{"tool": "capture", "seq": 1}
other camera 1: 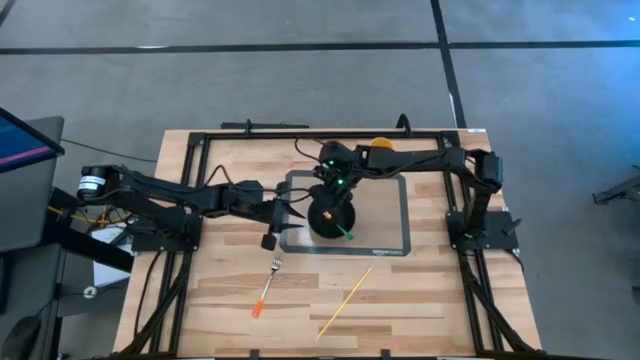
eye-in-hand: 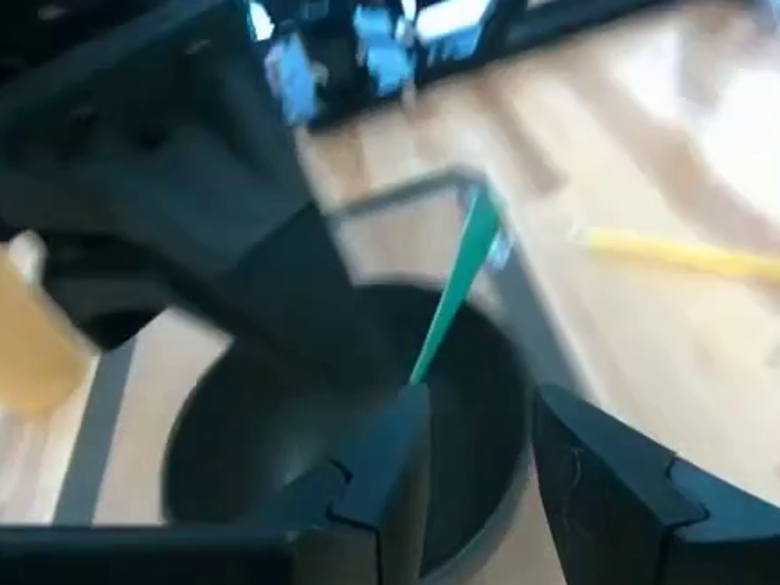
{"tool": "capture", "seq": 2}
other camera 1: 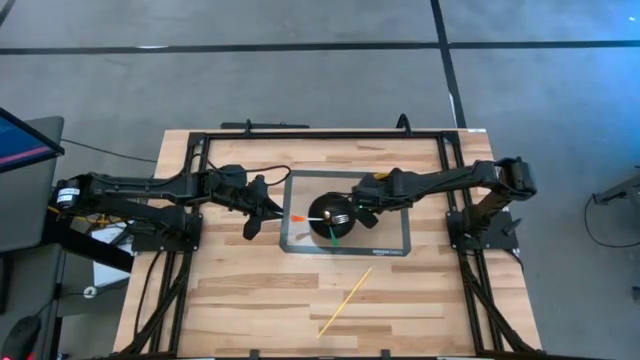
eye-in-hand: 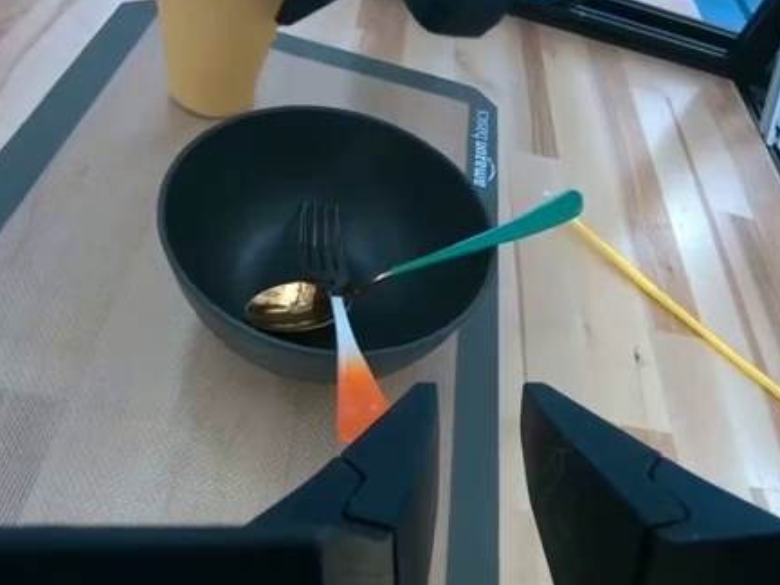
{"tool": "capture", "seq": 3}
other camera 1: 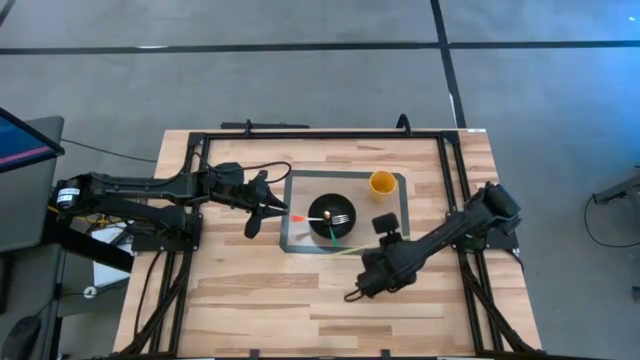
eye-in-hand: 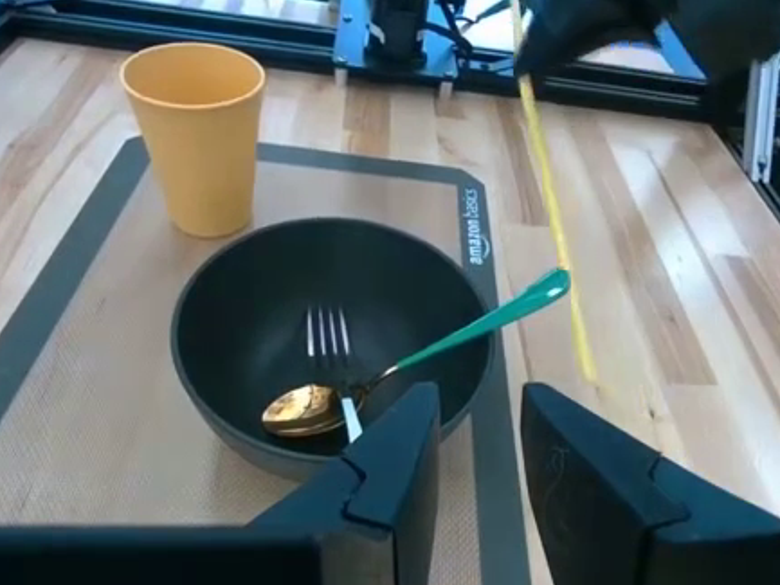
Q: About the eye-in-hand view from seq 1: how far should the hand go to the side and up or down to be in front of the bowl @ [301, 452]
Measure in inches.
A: left: 2.9; down: 4.3
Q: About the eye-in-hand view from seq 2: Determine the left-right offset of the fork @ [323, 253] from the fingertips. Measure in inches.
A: left: 2.7
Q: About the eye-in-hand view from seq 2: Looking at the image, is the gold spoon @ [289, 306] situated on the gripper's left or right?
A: left
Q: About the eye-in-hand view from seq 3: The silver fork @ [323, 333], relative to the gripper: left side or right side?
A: left
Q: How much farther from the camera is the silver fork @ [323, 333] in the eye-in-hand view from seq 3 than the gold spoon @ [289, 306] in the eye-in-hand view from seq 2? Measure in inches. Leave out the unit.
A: 2.0
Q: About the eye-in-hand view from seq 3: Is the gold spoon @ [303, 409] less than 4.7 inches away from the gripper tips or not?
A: no
